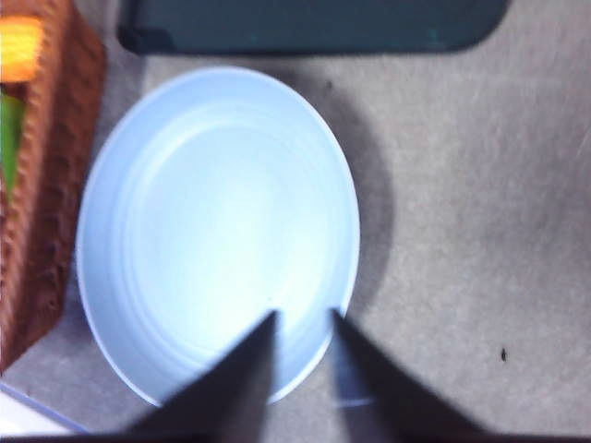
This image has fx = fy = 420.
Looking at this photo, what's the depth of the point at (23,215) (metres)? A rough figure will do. 0.26 metres
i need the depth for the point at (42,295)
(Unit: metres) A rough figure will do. 0.29 metres
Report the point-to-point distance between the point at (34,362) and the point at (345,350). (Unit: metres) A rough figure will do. 0.33 metres
